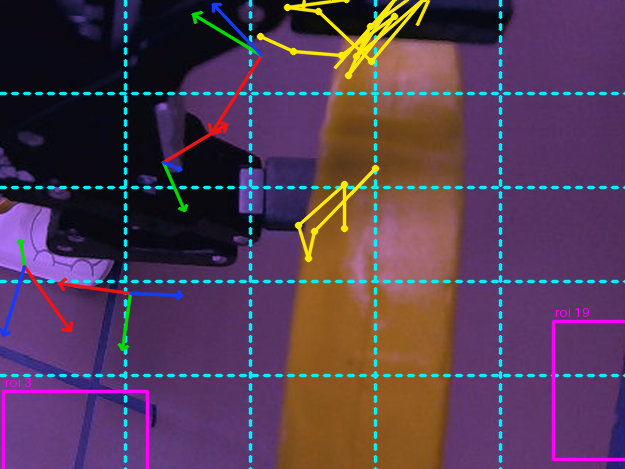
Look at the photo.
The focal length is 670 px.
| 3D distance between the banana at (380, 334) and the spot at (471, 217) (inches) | 12 |
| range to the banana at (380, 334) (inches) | 5 |
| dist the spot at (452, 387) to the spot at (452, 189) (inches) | 12 |
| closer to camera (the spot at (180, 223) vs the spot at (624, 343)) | spot at (180, 223) |
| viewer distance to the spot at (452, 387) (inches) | 16 |
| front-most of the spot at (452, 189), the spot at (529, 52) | spot at (452, 189) |
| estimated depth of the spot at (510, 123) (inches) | 16 |
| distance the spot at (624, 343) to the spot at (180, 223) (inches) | 11 |
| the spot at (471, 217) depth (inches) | 16 |
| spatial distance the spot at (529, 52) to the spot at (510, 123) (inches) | 2 |
